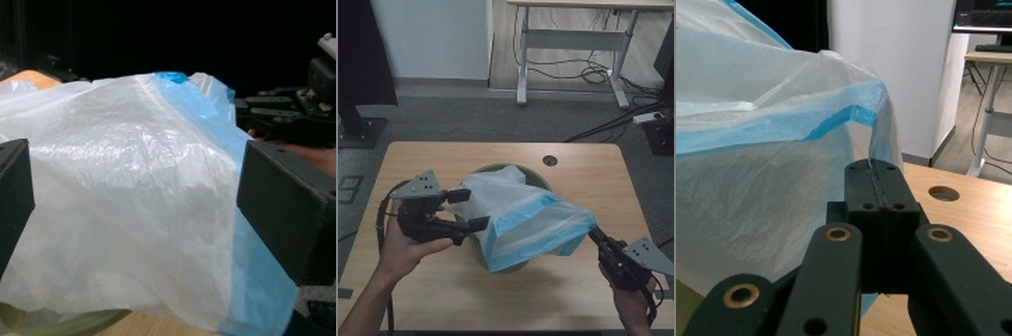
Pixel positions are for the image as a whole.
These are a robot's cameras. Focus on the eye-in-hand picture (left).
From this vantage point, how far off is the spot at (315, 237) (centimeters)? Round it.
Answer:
8 centimeters.
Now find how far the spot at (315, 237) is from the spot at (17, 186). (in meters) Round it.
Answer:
0.08 meters.
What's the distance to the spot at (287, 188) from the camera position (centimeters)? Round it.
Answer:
9 centimeters.
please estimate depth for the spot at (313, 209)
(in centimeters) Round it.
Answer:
8 centimeters.
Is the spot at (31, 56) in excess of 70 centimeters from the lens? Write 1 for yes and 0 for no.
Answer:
1
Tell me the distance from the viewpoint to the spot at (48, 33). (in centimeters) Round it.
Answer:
157 centimeters.
